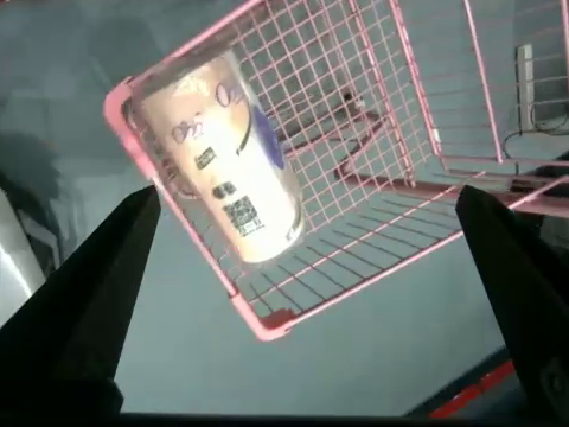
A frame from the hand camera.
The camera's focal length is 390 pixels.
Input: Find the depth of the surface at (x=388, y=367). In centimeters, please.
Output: Close to 166.1 centimeters.
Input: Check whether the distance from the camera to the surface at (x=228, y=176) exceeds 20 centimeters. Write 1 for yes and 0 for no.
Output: 1
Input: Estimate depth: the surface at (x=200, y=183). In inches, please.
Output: Somewhere near 13.7 inches.
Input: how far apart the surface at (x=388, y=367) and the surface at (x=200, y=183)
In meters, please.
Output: I'd say 1.564 meters.
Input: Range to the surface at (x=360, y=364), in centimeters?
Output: It's roughly 159.0 centimeters from the lens.
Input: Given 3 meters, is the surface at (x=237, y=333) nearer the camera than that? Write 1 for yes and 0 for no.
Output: 1
